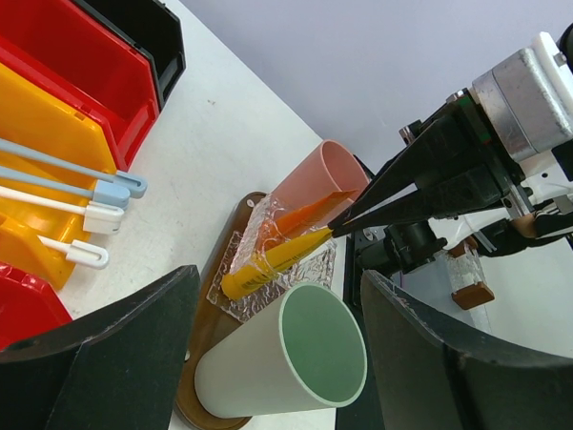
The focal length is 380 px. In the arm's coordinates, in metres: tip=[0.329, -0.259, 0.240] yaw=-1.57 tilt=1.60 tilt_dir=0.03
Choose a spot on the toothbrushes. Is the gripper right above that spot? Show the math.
Toothbrushes: at (65, 186)
Spot straight below the gripper: (81, 401)
Offset right in the picture ≈ -0.081 m
Offset up in the picture ≈ 0.135 m
Picture right, in the arm's axes = (cos(yaw), sin(yaw)) = (cos(-1.57), sin(-1.57)) = (0.001, -1.000)
Picture up, in the arm's axes = (-sin(yaw), cos(yaw)) = (1.000, 0.001)
Move = offset right × picture right + offset up × picture up = -0.081 × (0.001, -1.000) + 0.135 × (1.000, 0.001) = (0.135, 0.081) m
Target = tip + move = (0.329, -0.259) + (0.135, 0.081) = (0.464, -0.178) m
Length of the move = √(0.135² + 0.081²) = 0.157 m
Lined up (within 0.02 m)? 0.157 ≥ 0.02, so no
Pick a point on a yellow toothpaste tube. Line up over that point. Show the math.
Yellow toothpaste tube: at (275, 262)
Spot straight below the gripper: (81, 401)
Offset right in the picture ≈ 0.087 m
Offset up in the picture ≈ 0.114 m
Picture right, in the arm's axes = (cos(yaw), sin(yaw)) = (cos(-1.57), sin(-1.57)) = (0.001, -1.000)
Picture up, in the arm's axes = (-sin(yaw), cos(yaw)) = (1.000, 0.001)
Move = offset right × picture right + offset up × picture up = 0.087 × (0.001, -1.000) + 0.114 × (1.000, 0.001) = (0.114, -0.087) m
Target = tip + move = (0.329, -0.259) + (0.114, -0.087) = (0.443, -0.346) m
Length of the move = √(0.114² + (-0.087)²) = 0.143 m
Lined up to begin with (within 0.02 m)? 0.143 ≥ 0.02, so no
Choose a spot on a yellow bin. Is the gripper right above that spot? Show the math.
Yellow bin: at (26, 125)
Spot straight below the gripper: (81, 401)
Offset right in the picture ≈ -0.127 m
Offset up in the picture ≈ 0.171 m
Picture right, in the arm's axes = (cos(yaw), sin(yaw)) = (cos(-1.57), sin(-1.57)) = (0.001, -1.000)
Picture up, in the arm's axes = (-sin(yaw), cos(yaw)) = (1.000, 0.001)
Move = offset right × picture right + offset up × picture up = -0.127 × (0.001, -1.000) + 0.171 × (1.000, 0.001) = (0.171, 0.127) m
Target = tip + move = (0.329, -0.259) + (0.171, 0.127) = (0.500, -0.132) m
Length of the move = √(0.171² + 0.127²) = 0.213 m
Lined up (within 0.02 m)? 0.213 ≥ 0.02, so no
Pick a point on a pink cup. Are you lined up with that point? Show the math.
Pink cup: at (317, 175)
Spot straight below the gripper: (81, 401)
Offset right in the picture ≈ 0.110 m
Offset up in the picture ≈ 0.220 m
Picture right, in the arm's axes = (cos(yaw), sin(yaw)) = (cos(-1.57), sin(-1.57)) = (0.001, -1.000)
Picture up, in the arm's axes = (-sin(yaw), cos(yaw)) = (1.000, 0.001)
Move = offset right × picture right + offset up × picture up = 0.110 × (0.001, -1.000) + 0.220 × (1.000, 0.001) = (0.220, -0.110) m
Target = tip + move = (0.329, -0.259) + (0.220, -0.110) = (0.549, -0.369) m
Length of the move = √(0.220² + (-0.110)²) = 0.246 m
Lined up (within 0.02 m)? 0.246 ≥ 0.02, so no
